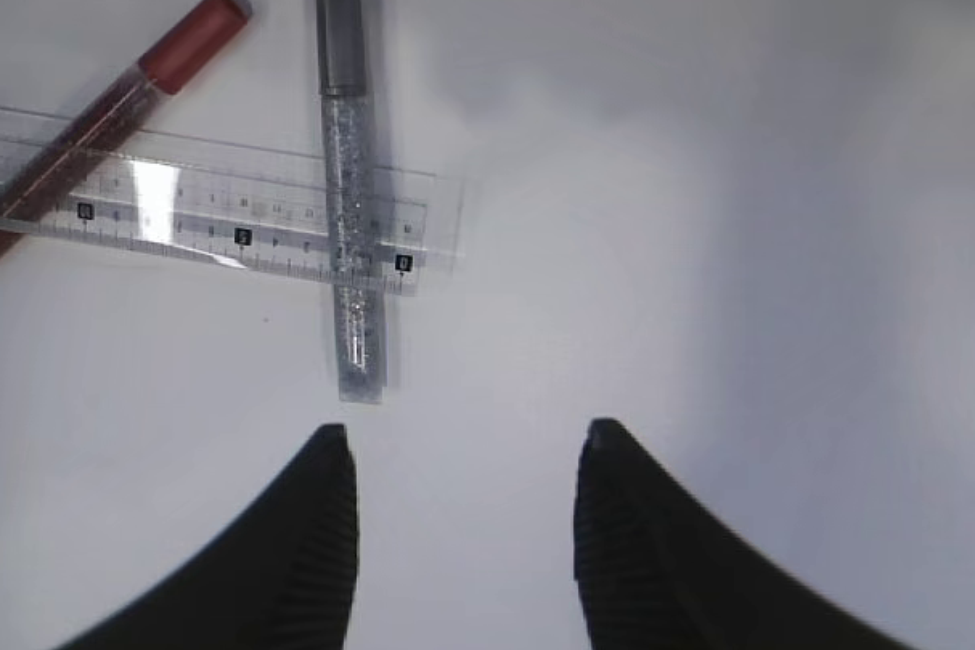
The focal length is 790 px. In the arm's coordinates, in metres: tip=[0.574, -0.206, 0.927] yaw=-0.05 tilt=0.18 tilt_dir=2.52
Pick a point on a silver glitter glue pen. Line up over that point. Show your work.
Silver glitter glue pen: at (339, 4)
Spot straight below the gripper: (518, 228)
Gap right in the picture ≈ -0.051 m
Gap up in the picture ≈ 0.065 m
Picture right, in the arm's axes = (cos(yaw), sin(yaw)) = (cos(-0.05), sin(-0.05)) = (0.999, -0.050)
Picture up, in the arm's axes = (-sin(yaw), cos(yaw)) = (0.050, 0.999)
Move = gap right × picture right + gap up × picture up = -0.051 × (0.999, -0.050) + 0.065 × (0.050, 0.999) = (-0.048, 0.067) m
Goal = tip + move = (0.574, -0.206) + (-0.048, 0.067) = (0.526, -0.139) m
Distance to move = √((-0.048)² + 0.067²) = 0.082 m
Lined up to begin with (within 0.02 m)? 0.082 ≥ 0.02, so no
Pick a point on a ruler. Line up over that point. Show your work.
Ruler: at (235, 206)
Spot straight below the gripper: (518, 228)
Gap right in the picture ≈ -0.085 m
Gap up in the picture ≈ 0.007 m
Picture right, in the arm's axes = (cos(yaw), sin(yaw)) = (cos(-0.05), sin(-0.05)) = (0.999, -0.050)
Picture up, in the arm's axes = (-sin(yaw), cos(yaw)) = (0.050, 0.999)
Move = gap right × picture right + gap up × picture up = -0.085 × (0.999, -0.050) + 0.007 × (0.050, 0.999) = (-0.085, 0.011) m
Goal = tip + move = (0.574, -0.206) + (-0.085, 0.011) = (0.489, -0.195) m
Distance to move = √((-0.085)² + 0.011²) = 0.086 m
Lined up to begin with (within 0.02 m)? 0.086 ≥ 0.02, so no
